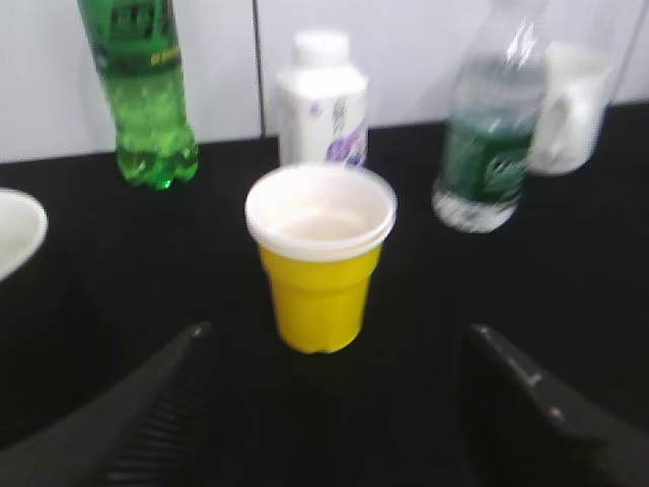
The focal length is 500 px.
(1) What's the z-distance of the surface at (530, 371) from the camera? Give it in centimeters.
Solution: 8.6 cm.
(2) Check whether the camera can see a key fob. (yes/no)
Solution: no
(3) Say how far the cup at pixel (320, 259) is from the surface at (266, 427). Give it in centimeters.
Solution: The distance is about 8.2 cm.
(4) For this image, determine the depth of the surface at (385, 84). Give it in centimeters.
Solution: I'd estimate 48.8 cm.
